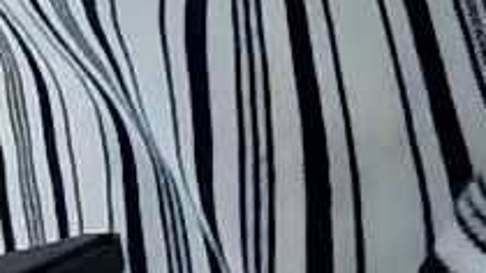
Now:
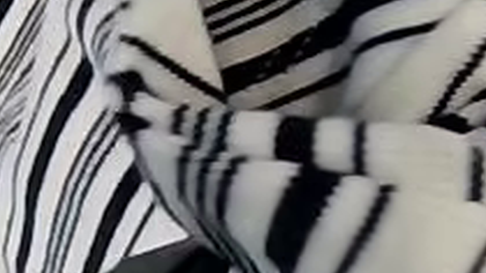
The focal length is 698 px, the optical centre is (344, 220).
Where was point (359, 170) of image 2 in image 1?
moved
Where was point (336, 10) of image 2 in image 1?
moved
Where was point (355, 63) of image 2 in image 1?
moved
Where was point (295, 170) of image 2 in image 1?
moved
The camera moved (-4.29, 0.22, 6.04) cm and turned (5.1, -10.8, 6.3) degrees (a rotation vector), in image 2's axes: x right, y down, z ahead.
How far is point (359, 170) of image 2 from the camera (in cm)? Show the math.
Same point in image 1: it moved, so can't triangulate
Depth ≈ 8.1 cm
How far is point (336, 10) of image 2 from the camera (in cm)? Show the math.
Same point in image 1: it moved, so can't triangulate
Depth ≈ 10.9 cm
